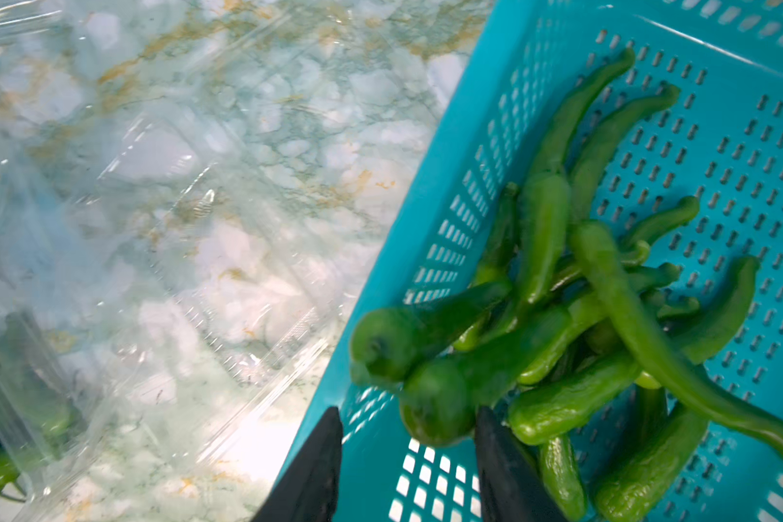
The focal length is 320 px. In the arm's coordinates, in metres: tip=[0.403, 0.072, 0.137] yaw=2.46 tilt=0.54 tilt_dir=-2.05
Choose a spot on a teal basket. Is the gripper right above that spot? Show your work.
Teal basket: pixel (746, 131)
Going straight down, the gripper lands at: (397, 426)
Offset right in the picture ≈ 0.189 m
Offset up in the picture ≈ 0.117 m
Picture right, in the arm's axes = (cos(yaw), sin(yaw)) = (cos(2.46), sin(2.46)) = (-0.777, 0.630)
Picture up, in the arm's axes = (-sin(yaw), cos(yaw)) = (-0.630, -0.777)
Move = offset right × picture right + offset up × picture up = 0.189 × (-0.777, 0.630) + 0.117 × (-0.630, -0.777) = (-0.221, 0.028) m
Goal = tip + move = (0.403, 0.072) + (-0.221, 0.028) = (0.182, 0.100) m
Length of the move = √((-0.221)² + 0.028²) = 0.223 m
Lined up (within 0.02 m)? 0.223 ≥ 0.02, so no
